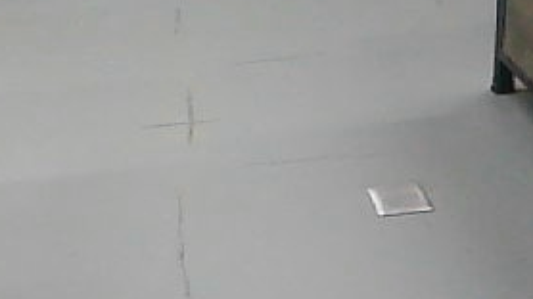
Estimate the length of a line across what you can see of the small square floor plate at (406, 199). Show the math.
Real span ≈ 11.6 cm
Opposite edges: (373, 203), (429, 197)
Span in pixels = √((429 − 373)² + (203 − 197)²) = 56 px
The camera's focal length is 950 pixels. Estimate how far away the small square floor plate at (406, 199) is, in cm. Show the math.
Distance = focal length × real span ÷ span in pixels = 950 × 11.6 ÷ 56 = 196.8 cm
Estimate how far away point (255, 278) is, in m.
1.824
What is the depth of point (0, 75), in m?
3.044
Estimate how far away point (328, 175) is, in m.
2.164
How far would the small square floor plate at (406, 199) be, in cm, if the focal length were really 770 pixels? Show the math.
Distance = focal length × real span ÷ span in pixels = 770 × 11.6 ÷ 56 = 159.5 cm
